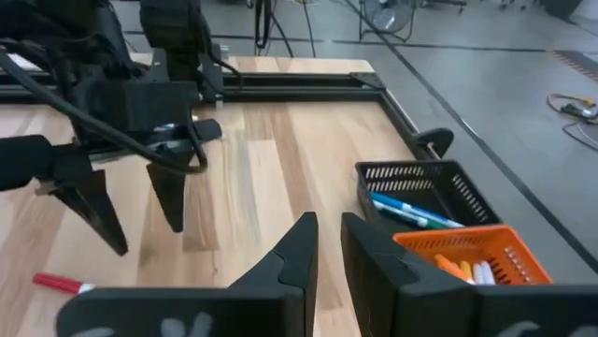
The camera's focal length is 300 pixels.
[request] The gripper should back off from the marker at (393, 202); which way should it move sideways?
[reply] left
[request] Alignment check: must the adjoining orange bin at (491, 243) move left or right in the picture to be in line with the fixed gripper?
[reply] left
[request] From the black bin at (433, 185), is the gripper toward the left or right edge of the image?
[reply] left
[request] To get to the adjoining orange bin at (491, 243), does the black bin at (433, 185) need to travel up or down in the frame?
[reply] down
